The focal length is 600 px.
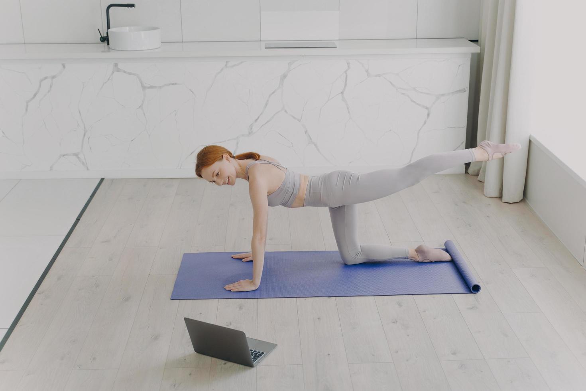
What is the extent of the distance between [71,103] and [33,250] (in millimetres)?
1193

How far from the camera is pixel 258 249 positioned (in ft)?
8.48

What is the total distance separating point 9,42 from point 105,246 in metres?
1.89

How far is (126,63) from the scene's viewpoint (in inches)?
152

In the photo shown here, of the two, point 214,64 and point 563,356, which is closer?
point 563,356

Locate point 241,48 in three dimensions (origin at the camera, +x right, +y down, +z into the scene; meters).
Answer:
(-0.34, -0.97, 3.98)

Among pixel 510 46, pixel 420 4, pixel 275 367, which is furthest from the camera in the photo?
pixel 420 4

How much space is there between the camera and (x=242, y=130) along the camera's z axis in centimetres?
402

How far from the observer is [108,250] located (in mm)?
3160

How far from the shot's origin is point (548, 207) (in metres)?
3.36

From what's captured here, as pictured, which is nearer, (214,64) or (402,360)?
(402,360)

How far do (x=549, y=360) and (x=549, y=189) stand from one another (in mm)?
1352

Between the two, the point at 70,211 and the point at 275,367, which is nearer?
the point at 275,367

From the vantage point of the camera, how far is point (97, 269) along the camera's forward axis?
2.97 metres

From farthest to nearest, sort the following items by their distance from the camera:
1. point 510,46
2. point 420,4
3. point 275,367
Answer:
point 420,4 > point 510,46 > point 275,367

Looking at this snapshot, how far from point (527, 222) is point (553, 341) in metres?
1.17

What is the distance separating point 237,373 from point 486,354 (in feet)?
3.11

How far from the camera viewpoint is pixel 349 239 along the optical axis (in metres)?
2.86

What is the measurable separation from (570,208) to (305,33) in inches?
82.4

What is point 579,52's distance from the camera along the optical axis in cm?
329

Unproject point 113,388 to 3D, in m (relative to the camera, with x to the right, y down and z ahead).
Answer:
(-0.64, 0.69, 2.16)

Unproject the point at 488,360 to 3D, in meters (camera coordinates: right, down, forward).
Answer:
(0.74, 0.62, 2.27)

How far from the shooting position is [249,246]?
320 centimetres
